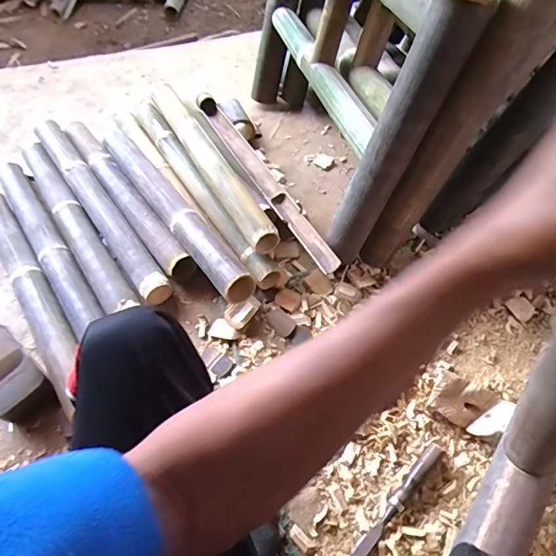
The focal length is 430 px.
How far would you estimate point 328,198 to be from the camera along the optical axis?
1004mm

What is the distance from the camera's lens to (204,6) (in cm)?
211.1

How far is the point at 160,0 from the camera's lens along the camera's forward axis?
7.362ft

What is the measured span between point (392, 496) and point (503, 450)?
0.538 ft

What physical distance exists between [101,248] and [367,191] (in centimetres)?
55.2

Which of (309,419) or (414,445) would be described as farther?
(414,445)

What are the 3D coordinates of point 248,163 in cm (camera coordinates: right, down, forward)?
(-6.7, -25.9, 97.3)

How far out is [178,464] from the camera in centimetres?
25.2

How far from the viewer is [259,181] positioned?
94.9 centimetres

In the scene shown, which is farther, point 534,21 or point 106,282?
point 106,282

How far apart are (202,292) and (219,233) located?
0.147m

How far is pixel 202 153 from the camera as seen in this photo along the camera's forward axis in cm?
94.6

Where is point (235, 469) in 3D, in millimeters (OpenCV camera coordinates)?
(-24, 111, 249)

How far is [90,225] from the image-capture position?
93.8cm

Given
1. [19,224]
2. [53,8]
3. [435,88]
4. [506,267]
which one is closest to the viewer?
[506,267]

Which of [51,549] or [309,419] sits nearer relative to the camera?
[51,549]

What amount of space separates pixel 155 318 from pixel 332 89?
60.9 cm

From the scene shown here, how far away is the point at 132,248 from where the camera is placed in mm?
856

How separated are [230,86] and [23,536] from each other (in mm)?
1355

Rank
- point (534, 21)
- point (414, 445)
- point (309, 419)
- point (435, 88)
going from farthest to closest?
point (414, 445), point (435, 88), point (534, 21), point (309, 419)

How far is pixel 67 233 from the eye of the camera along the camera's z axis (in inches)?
35.05

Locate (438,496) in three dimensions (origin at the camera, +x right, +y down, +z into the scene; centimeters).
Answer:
(23.0, 31.2, 61.4)

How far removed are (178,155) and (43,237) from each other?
34.5 centimetres
